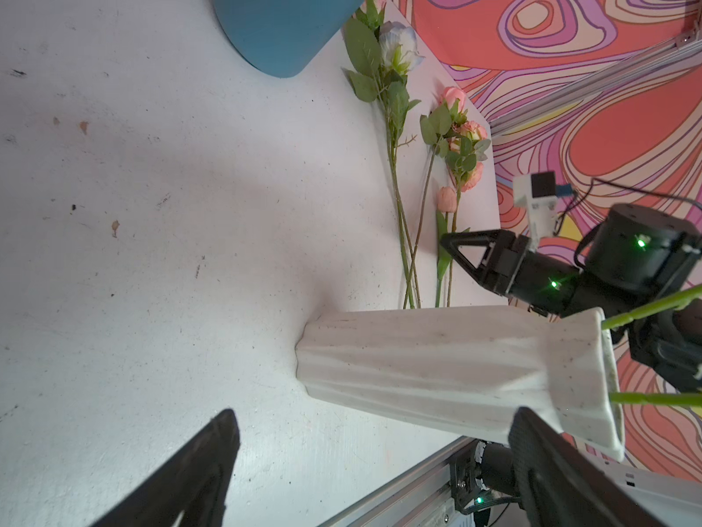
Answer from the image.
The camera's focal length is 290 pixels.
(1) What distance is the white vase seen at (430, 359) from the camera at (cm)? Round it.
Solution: About 18 centimeters from the camera.
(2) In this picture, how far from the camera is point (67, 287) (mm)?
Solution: Estimated at 190 millimeters.
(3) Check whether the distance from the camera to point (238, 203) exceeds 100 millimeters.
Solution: yes
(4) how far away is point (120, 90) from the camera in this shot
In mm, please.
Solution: Maybe 222 millimeters.
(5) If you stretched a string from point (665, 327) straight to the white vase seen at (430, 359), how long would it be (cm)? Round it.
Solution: Estimated: 25 centimeters.
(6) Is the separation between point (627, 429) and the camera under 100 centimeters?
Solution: yes
